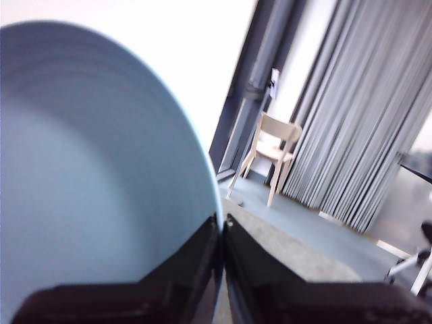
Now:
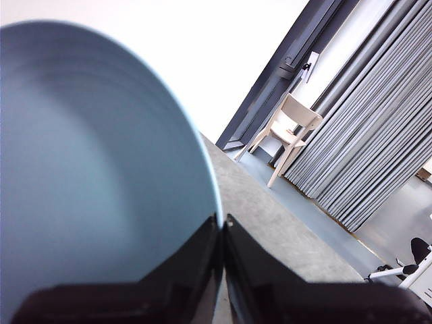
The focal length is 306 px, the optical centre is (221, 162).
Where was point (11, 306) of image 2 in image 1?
out of view
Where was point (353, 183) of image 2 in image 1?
[350, 184]
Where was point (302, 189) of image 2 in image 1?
[302, 201]
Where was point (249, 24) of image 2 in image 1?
[198, 62]
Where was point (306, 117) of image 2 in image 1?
[286, 131]
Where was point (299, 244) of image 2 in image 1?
[282, 252]
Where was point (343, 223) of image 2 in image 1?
[352, 225]
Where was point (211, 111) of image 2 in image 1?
hidden
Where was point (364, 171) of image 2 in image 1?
[357, 168]
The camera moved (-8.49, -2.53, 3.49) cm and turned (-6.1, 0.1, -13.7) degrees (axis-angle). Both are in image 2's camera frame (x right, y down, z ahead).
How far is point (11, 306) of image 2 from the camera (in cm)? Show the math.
Same point in image 1: out of view, so can't triangulate
Depth ≈ 16.6 cm
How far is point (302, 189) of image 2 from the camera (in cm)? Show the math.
Same point in image 1: (302, 201)
Lens distortion: small
Corrected for the turn = (302, 201) rotated by (6.1, -0.1, 13.7) degrees = (293, 186)
Shift in x = 293 - 302 = -9 px, too small to triangulate
Depth ≈ 342.4 cm
